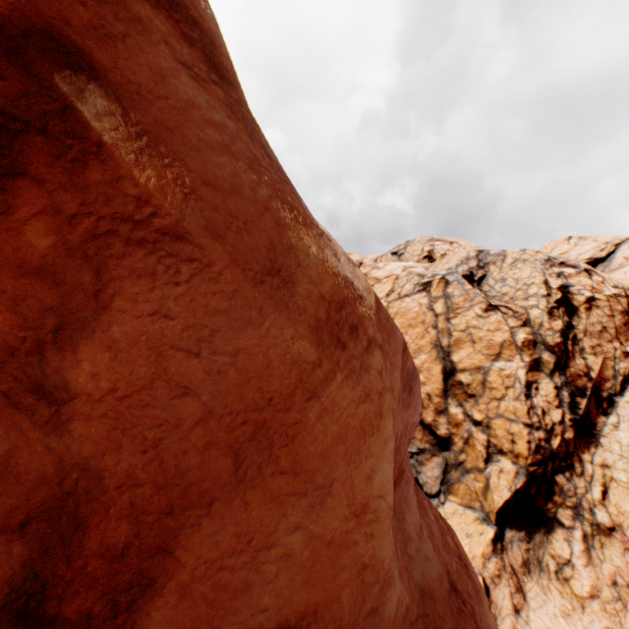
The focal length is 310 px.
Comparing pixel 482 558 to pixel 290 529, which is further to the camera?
pixel 482 558

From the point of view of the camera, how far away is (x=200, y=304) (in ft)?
5.87

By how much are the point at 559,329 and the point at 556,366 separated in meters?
2.19

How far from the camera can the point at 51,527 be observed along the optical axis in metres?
1.54

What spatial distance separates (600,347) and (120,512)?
25562 millimetres

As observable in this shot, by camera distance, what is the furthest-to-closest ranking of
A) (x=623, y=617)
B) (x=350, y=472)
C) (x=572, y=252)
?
(x=572, y=252) → (x=623, y=617) → (x=350, y=472)

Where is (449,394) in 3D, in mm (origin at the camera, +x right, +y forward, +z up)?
(8587, 19984, -5090)

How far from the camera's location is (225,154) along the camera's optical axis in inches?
82.7

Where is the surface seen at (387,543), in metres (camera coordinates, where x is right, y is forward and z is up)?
(0.65, 2.80, -2.04)

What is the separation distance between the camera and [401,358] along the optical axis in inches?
159

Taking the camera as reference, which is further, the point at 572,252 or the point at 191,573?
the point at 572,252

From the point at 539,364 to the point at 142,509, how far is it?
22255mm

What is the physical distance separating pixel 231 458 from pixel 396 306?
892 inches

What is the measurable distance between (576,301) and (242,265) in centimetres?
2461

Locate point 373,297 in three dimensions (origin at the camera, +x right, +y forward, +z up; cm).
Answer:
(69, 364, 20)

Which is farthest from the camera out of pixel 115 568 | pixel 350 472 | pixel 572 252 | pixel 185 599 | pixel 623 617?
pixel 572 252

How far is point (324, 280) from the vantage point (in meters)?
2.59

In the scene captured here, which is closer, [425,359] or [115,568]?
[115,568]

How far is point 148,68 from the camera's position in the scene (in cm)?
184

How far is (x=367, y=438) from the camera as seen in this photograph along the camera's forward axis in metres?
2.62

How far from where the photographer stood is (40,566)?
1541 millimetres

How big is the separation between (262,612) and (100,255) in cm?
246

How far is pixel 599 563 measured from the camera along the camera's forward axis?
15.3 metres
